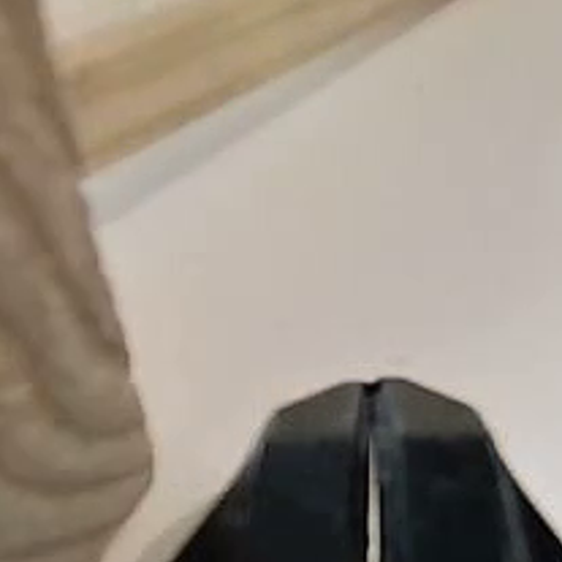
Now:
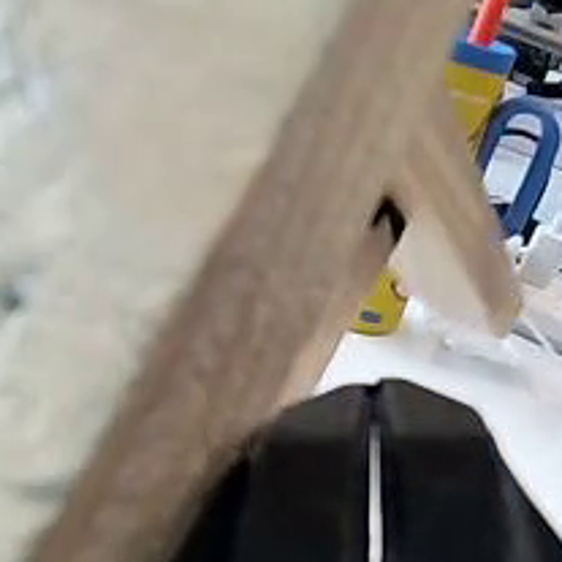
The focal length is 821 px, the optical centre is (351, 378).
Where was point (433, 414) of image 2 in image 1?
on the gripper
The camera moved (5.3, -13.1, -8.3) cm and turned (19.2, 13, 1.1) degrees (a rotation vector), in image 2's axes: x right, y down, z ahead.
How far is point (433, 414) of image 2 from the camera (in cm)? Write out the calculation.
In image 1: it moves with the camera, so can't triangulate
Depth by eye ≈ 8.7 cm
